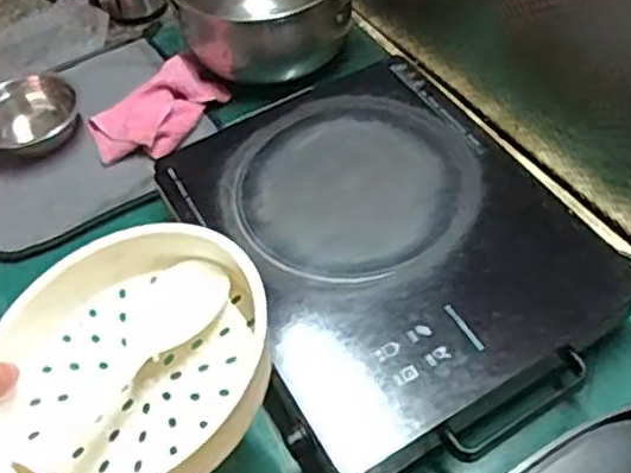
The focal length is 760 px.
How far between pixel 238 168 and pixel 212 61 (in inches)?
8.81

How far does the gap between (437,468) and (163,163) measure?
1.371 feet

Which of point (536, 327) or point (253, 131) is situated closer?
point (536, 327)

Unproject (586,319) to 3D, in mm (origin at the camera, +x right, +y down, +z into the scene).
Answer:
(227, 68, 630)

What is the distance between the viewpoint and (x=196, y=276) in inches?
23.80

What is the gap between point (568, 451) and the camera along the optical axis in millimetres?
454

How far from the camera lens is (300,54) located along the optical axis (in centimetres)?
93.3

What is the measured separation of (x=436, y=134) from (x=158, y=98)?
348 mm

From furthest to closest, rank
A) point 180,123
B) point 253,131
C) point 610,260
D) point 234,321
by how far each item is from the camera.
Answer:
point 180,123 → point 253,131 → point 610,260 → point 234,321

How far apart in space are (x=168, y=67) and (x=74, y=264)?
422 mm

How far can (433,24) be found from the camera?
1.13m

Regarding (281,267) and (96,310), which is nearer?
(96,310)

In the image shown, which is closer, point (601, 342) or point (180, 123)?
point (601, 342)

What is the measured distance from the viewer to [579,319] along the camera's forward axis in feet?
2.07

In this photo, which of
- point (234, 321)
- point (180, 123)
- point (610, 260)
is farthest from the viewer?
point (180, 123)

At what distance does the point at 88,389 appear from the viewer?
0.58m

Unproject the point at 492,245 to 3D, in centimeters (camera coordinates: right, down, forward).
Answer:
(16.2, 0.7, 68.5)

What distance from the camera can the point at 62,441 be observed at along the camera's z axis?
1.813ft

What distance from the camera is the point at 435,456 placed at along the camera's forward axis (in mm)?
630

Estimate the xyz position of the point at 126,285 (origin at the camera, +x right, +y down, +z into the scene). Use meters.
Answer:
(-0.152, 0.039, 0.628)

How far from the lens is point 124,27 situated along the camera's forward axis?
3.631 feet

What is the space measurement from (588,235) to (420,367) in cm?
19.3

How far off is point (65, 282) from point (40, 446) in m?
0.12
